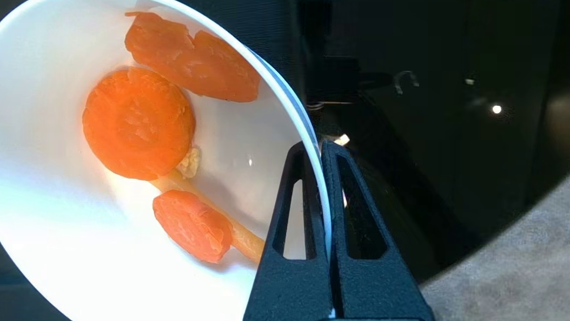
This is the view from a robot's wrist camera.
Input: The spot at <497, 26> — depth?
Output: ~7.9 in
Input: camera to the spot at <549, 296> distance pls
Output: ~33.1 in
Input: In the actual world, the spot at <340, 60> is how far from the spot at <9, 4>?
Output: ~7.9 in
Input: What's the camera's distance to the spot at <9, 4>?
Output: ~8.3 in
Input: How far away does the spot at <340, 60> sit from the point where this was shot?
Output: ~8.5 in
Input: Give me the difference in range between the spot at <569, 287> and the spot at <383, 13>, the first being farther.
Output: ~24.6 in
